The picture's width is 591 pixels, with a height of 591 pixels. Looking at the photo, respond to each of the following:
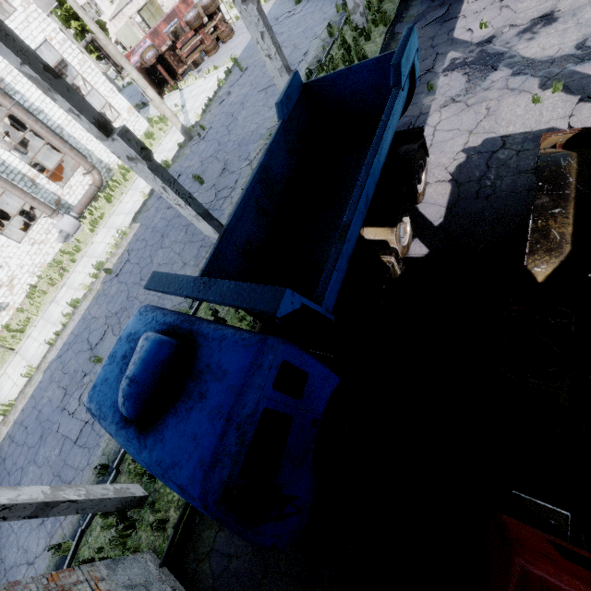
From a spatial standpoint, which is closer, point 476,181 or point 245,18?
point 476,181

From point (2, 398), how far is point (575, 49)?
80.0ft

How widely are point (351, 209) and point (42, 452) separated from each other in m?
13.3

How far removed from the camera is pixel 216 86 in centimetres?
1966

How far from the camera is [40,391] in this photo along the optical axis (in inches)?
489

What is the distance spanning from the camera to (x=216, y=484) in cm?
275

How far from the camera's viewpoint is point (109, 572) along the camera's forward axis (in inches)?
222

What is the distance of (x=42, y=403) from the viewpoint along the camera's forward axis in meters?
11.9

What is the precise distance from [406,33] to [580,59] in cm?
539

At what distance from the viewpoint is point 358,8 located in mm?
13133

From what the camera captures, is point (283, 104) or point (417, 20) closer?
point (283, 104)

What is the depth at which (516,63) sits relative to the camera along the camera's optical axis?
8.18 metres

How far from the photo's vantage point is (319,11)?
17.3m

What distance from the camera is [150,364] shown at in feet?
11.1

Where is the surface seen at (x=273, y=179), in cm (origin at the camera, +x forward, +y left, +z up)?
(670, 49, 263)

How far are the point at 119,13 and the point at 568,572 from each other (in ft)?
180

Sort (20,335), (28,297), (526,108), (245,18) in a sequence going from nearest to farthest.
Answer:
(526,108) → (245,18) → (20,335) → (28,297)

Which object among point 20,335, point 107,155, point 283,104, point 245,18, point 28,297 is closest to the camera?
point 283,104

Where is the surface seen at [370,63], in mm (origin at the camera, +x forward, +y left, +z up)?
(6215, -1583, 4884)

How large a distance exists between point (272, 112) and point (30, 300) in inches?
716

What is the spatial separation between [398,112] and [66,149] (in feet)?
72.2

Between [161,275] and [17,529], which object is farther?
[17,529]

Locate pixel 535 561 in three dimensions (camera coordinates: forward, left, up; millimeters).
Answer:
(1637, -1327, -1476)
